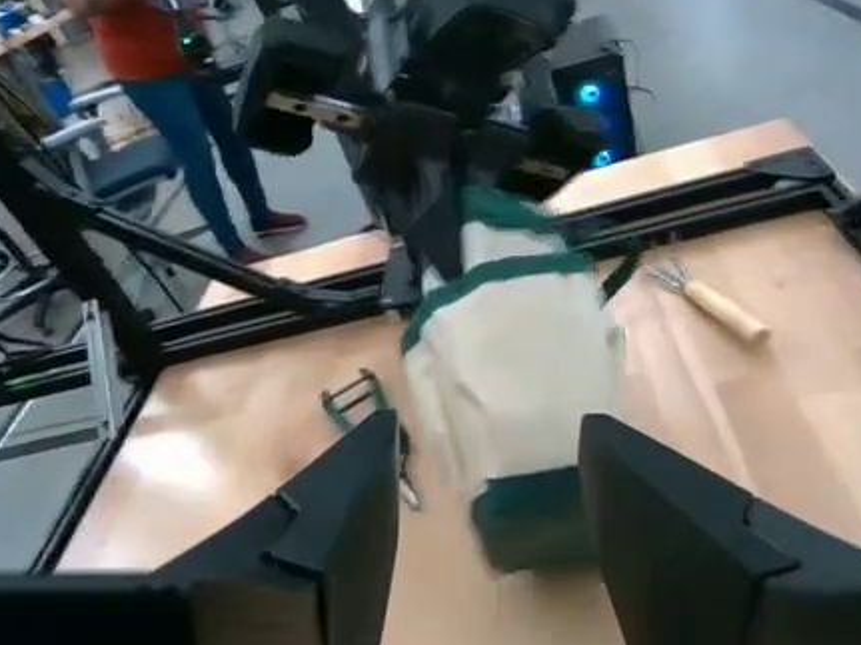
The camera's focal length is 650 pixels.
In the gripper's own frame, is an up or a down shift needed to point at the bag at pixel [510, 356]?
down
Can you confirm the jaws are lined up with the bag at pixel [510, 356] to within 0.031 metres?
nope
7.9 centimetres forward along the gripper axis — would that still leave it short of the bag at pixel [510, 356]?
yep
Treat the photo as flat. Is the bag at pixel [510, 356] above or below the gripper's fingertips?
above
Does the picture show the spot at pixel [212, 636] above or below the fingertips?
below
